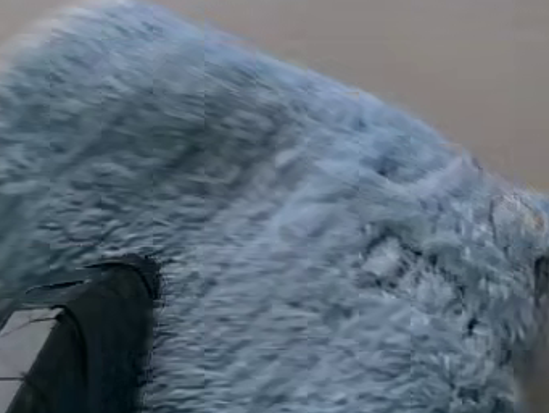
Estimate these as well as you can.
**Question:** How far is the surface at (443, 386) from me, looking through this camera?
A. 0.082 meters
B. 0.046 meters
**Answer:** A

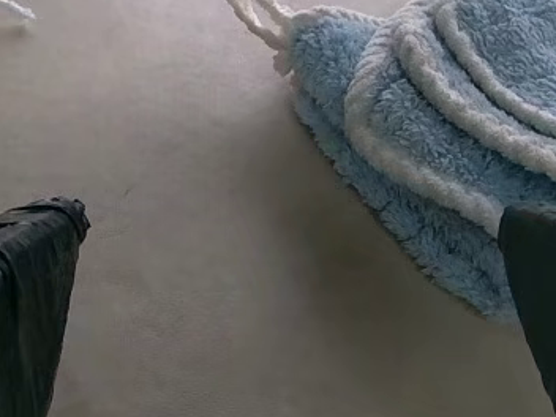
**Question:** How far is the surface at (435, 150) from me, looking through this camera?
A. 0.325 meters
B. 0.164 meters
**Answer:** B

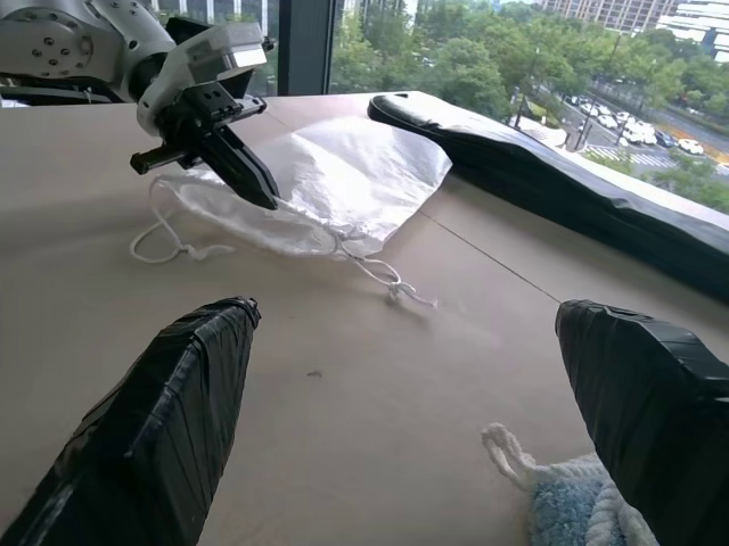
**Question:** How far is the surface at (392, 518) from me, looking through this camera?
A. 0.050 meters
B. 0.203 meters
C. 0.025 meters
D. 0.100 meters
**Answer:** B

